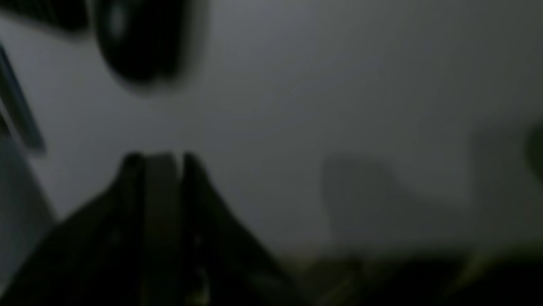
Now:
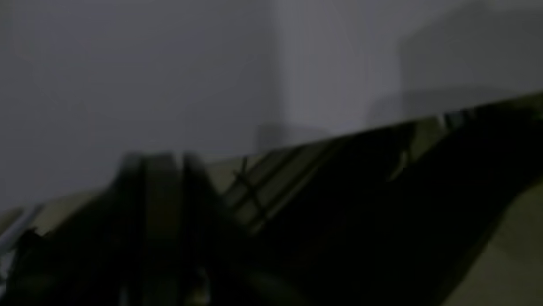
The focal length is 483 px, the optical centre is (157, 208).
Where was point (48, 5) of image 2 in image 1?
[241, 92]
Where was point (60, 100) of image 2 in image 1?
[223, 170]
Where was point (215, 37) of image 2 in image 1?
[430, 149]
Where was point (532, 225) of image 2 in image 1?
out of view
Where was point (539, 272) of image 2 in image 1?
out of view
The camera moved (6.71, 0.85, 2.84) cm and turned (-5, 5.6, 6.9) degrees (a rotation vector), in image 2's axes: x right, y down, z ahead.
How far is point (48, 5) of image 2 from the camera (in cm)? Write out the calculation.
Same point in image 1: (241, 92)
Lens distortion: small
Without the rotation = (241, 92) rotated by (5, -5.6, -6.9) degrees = (177, 41)
Shift in x = 177 − 48 = 129 px
Pixels from centre = 177 − 157 = 20 px
Depth = (focal length × move right − pixels from centre × move ahead) ÷ shift = (483 × 6.71 − 20 × 2.84) ÷ 129 = (3240.93 − 56.8) ÷ 129 = 3184.13 ÷ 129 = 24.7 cm
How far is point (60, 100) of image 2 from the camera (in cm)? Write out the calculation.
Same point in image 1: (223, 170)
Lens distortion: small
Without the rotation = (223, 170) rotated by (5, -5.6, -6.9) degrees = (168, 123)
Shift in x = 168 − 60 = 108 px
Pixels from centre = 168 − 157 = 11 px
Depth = (focal length × move right − pixels from centre × move ahead) ÷ shift = (483 × 6.71 − 11 × 2.84) ÷ 108 = (3240.93 − 31.24) ÷ 108 = 3209.69 ÷ 108 = 29.7 cm
